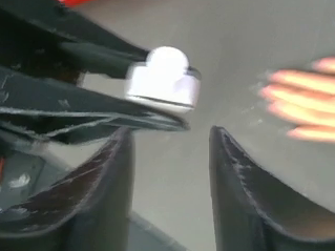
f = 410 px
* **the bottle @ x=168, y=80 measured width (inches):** 1.4
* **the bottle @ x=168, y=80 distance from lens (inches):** 8.1
